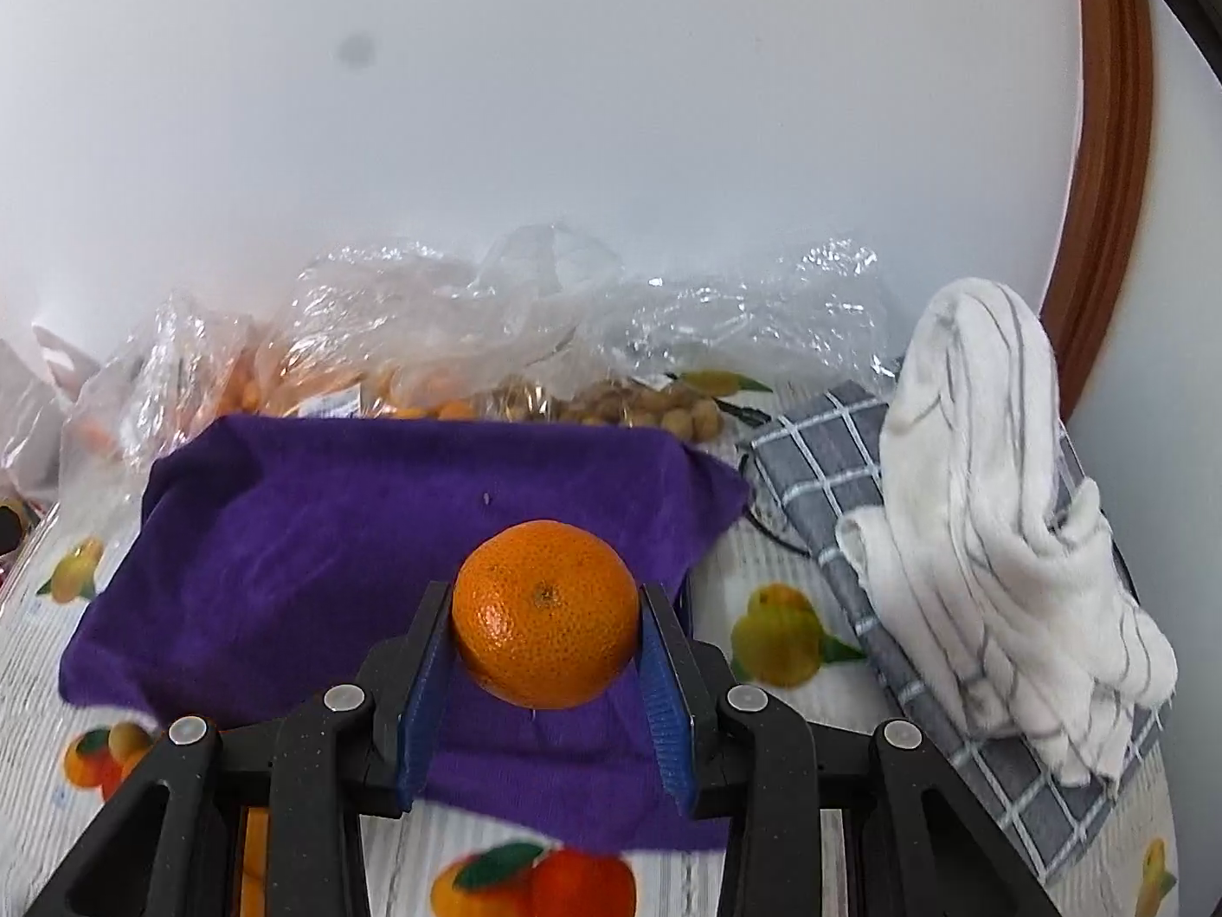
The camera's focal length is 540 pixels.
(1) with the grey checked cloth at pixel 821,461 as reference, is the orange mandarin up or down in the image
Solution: down
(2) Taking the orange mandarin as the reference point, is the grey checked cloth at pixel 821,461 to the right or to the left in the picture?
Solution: right
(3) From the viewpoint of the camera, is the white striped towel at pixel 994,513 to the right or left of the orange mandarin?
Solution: right
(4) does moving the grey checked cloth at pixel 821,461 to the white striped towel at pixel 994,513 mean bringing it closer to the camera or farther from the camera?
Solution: closer
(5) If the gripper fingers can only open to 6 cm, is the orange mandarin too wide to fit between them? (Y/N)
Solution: N
